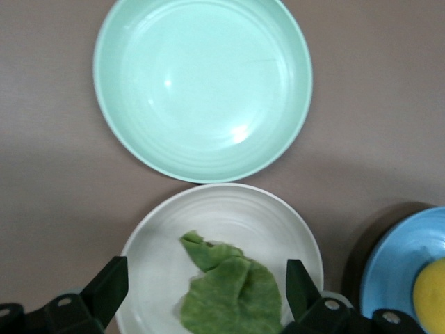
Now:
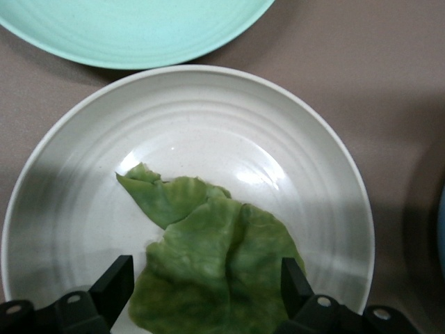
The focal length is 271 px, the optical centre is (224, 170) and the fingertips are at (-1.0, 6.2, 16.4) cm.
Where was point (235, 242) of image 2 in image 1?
[244, 283]
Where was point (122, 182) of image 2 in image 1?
[182, 242]
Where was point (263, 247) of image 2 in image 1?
[259, 287]
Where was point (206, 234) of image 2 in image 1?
[230, 279]
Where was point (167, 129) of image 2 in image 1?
[211, 211]
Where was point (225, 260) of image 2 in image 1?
[238, 294]
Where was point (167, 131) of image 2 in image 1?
[211, 212]
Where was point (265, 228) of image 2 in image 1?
[262, 276]
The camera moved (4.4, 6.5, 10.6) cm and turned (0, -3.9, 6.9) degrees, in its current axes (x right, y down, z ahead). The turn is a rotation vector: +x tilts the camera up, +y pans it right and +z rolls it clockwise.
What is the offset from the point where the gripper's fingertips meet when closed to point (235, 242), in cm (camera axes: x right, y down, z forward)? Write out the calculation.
Match in image 1: (244, 283)
Lens distortion: small
With the camera's turn undone = (244, 283) rotated by (0, 3.9, -6.9) degrees = (276, 280)
Parallax in x = 276 - 235 = 41 px
Pixels from centre = 276 - 224 = 52 px
Depth = (focal length * move right - pixels from centre * move ahead) / parallax = (271 * 4.4 - 52 * 10.6) / 41 = (1192.4 - 551.2) / 41 = 641.2 / 41 = 15.6 cm
Right of the camera = (x - centre x) * depth / focal length = (235 - 224) * 15.6 / 271 = 0.6 cm
Down from the camera = (y - centre y) * depth / focal length = (242 - 170) * 15.6 / 271 = 4.1 cm
Offset = (right, down, depth) - fingertips = (0.6, 4.1, 15.6) - (-1.0, 6.2, 16.4) = (1.6, -2.1, -0.8) cm
Would the fingertips close on that exact spot? no
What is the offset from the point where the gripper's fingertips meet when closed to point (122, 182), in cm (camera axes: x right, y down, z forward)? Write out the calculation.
Match in image 1: (182, 242)
Lens distortion: small
With the camera's turn undone = (182, 242) rotated by (0, 3.9, -6.9) degrees = (210, 245)
Parallax in x = 210 - 122 = 88 px
Pixels from centre = 210 - 224 = -14 px
Depth = (focal length * move right - pixels from centre * move ahead) / parallax = (271 * 4.4 - (-14) * 10.6) / 88 = (1192.4 - (-148.4)) / 88 = 1340.8 / 88 = 15.2 cm
Right of the camera = (x - centre x) * depth / focal length = (122 - 224) * 15.2 / 271 = -5.7 cm
Down from the camera = (y - centre y) * depth / focal length = (182 - 170) * 15.2 / 271 = 0.7 cm
Offset = (right, down, depth) - fingertips = (-5.7, 0.7, 15.2) - (-1.0, 6.2, 16.4) = (-4.7, -5.5, -1.2) cm
Would the fingertips close on that exact spot? no
